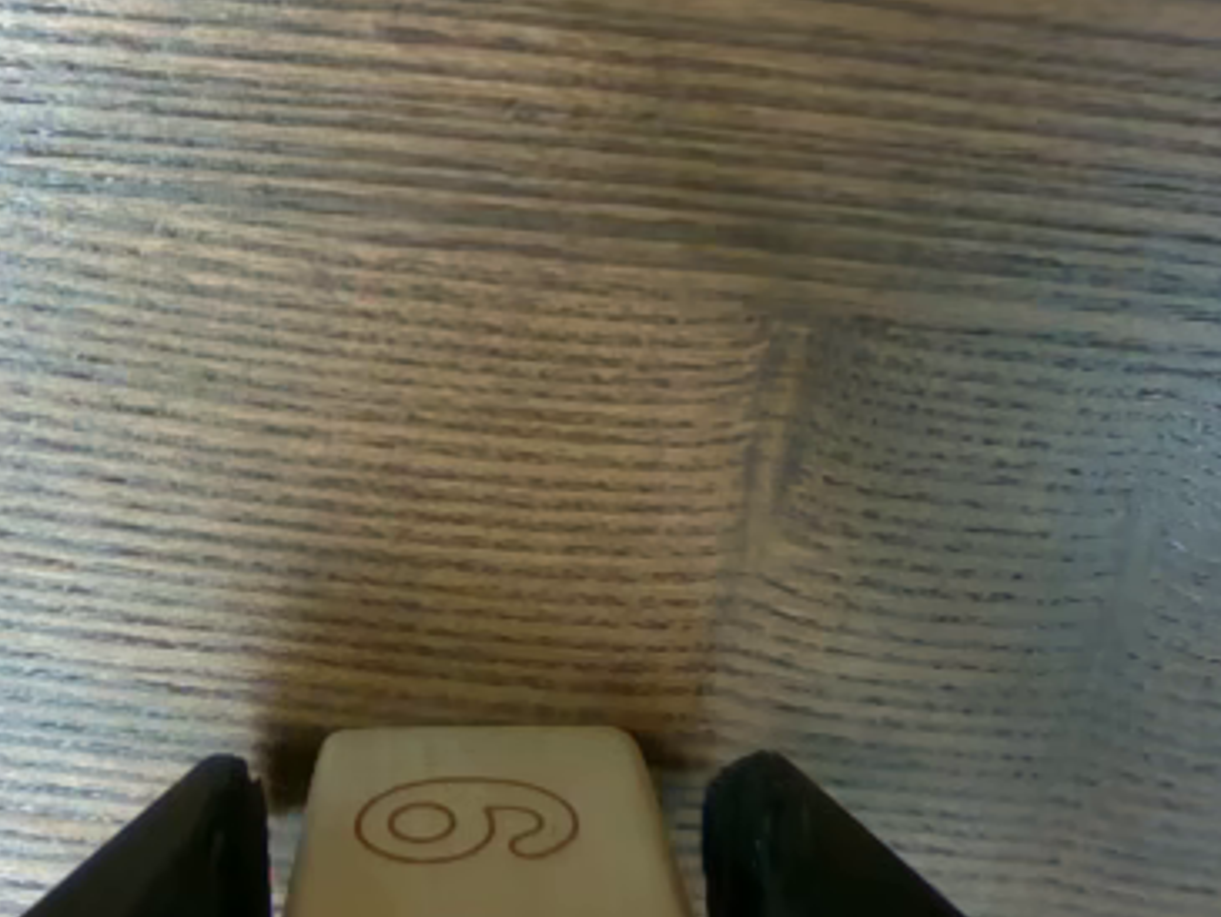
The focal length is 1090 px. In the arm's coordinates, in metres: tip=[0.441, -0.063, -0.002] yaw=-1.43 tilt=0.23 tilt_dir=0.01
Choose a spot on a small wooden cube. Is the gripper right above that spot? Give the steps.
Small wooden cube: pixel (483, 898)
Going straight down, the gripper lands at: (493, 812)
Gap right in the picture: about -0.001 m
Gap up in the picture: about 0.002 m
Picture right, in the arm's axes = (cos(yaw), sin(yaw)) = (cos(-1.43), sin(-1.43)) = (0.140, -0.990)
Picture up, in the arm's axes = (-sin(yaw), cos(yaw)) = (0.990, 0.140)
Move = gap right * picture right + gap up * picture up = -0.001 * (0.140, -0.990) + 0.002 * (0.990, 0.140) = (0.002, 0.001) m
Target = tip + move = (0.441, -0.063) + (0.002, 0.001) = (0.443, -0.062) m
Distance to move = sqrt(0.002^2 + 0.001^2) = 0.002 m
Lined up (within 0.02 m)? 0.002 < 0.02, so yes
